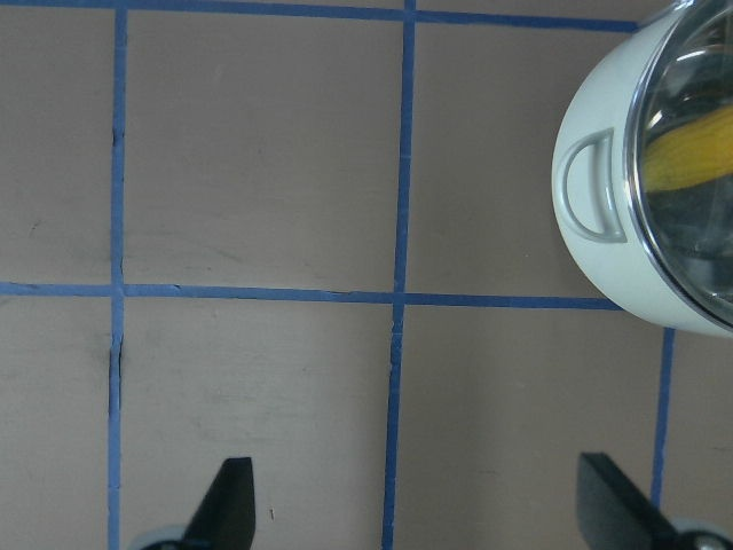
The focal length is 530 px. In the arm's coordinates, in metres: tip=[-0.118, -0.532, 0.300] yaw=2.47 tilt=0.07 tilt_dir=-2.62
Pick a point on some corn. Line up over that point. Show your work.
Corn: at (693, 155)
Spot straight below the gripper: (376, 328)
Offset right in the image ≈ 0.218 m
Offset up in the image ≈ 0.130 m
Image right, in the arm's axes = (cos(yaw), sin(yaw)) = (cos(2.47), sin(2.47)) = (-0.783, 0.622)
Image up, in the arm's axes = (-sin(yaw), cos(yaw)) = (-0.622, -0.783)
Move = offset right * image right + offset up * image up = 0.218 * (-0.783, 0.622) + 0.130 * (-0.622, -0.783) = (-0.252, 0.034) m
Goal = tip + move = (-0.118, -0.532) + (-0.252, 0.034) = (-0.370, -0.498) m
Distance to move = sqrt((-0.252)^2 + 0.034^2) = 0.254 m
Already lined up (within 0.02 m)? 0.254 >= 0.02, so no
